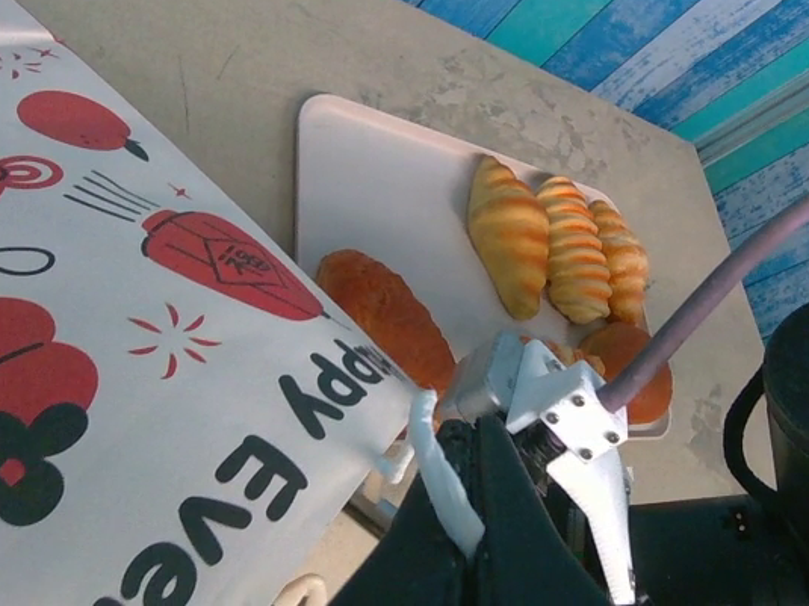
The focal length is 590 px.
Any idea how wide the orange-brown pastry seen at column 505, row 213 is, in cm?
=> approx. 6.7 centimeters
how far away is the orange-brown pastry seen at column 505, row 213 from the camera in this shot
Answer in cm.
=> approx. 49.6 centimeters
Give the depth of the round orange-brown toy bun seen at column 617, row 342 relative to the camera. Answer in cm.
=> approx. 52.4 centimeters
What's the physical length of the orange-brown pastry seen at column 505, row 213, in cm?
=> approx. 12.7 centimeters
